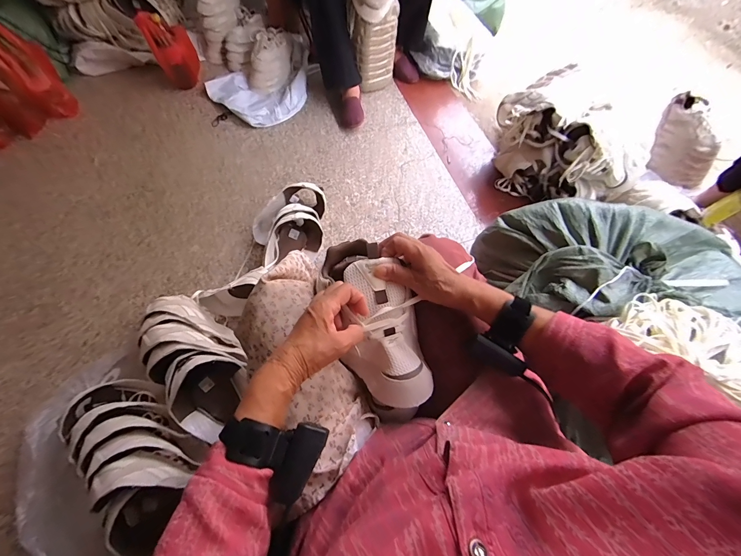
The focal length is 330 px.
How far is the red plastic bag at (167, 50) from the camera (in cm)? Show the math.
Edges: (145, 11), (190, 89)
Actual size ≈ 33.7 cm
Size in the image = √((190 − 145)² + (89 − 11)²) = 90 px
Depth = focal length × actual size / size in the image = 330 × 33.7 / 90 = 123.6 cm
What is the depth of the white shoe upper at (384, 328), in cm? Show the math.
Edges: (349, 242), (411, 418)
Actual size ≈ 25.3 cm
Size in the image = √((411 − 349)² + (418 − 242)²) = 187 px
Depth = focal length × actual size / size in the image = 330 × 25.3 / 187 = 44.6 cm
